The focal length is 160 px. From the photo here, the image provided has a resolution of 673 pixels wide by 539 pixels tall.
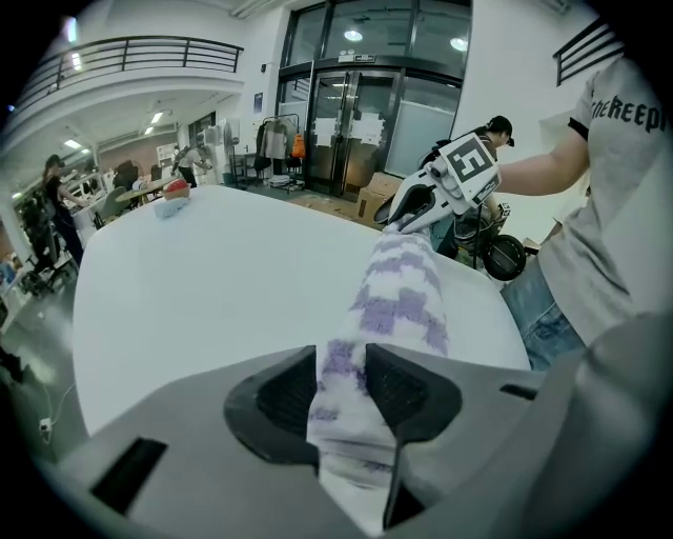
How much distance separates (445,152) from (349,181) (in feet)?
15.84

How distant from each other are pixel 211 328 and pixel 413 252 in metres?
0.27

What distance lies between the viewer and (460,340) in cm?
17.6

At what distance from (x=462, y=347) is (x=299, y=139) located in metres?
5.72

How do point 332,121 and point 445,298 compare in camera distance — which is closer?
point 445,298

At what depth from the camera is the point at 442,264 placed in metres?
0.32

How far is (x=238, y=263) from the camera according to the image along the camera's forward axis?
22.9cm

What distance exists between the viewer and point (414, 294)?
5.51 inches

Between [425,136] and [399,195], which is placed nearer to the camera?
[399,195]

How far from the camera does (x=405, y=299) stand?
0.446ft

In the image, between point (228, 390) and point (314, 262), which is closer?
point (228, 390)

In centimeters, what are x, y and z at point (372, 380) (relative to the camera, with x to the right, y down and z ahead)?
(2.0, 6.8, 8.5)

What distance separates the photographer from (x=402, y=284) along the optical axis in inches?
5.71

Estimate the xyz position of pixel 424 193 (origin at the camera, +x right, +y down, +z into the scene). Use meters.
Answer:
(0.152, -0.137, 0.253)

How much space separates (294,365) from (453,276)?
1.141ft

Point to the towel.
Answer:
(395,306)

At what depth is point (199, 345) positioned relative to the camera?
0.13 m

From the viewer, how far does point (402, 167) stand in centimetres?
355.7
